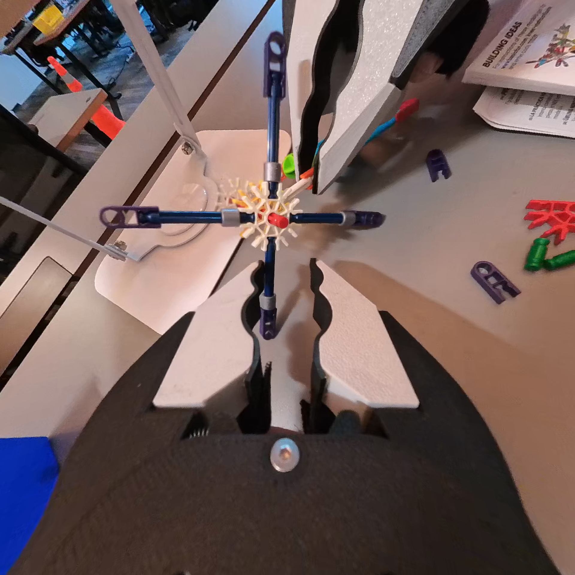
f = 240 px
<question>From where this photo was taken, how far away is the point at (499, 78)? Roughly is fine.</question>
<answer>~6 inches</answer>
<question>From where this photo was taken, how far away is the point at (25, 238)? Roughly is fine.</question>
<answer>~37 inches</answer>
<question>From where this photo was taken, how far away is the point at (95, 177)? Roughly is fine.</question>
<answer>~15 inches</answer>
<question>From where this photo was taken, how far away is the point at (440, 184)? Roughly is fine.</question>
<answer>~6 inches</answer>
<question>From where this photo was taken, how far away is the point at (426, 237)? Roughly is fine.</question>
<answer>~6 inches</answer>
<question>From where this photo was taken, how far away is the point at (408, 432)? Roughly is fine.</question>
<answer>~2 inches</answer>
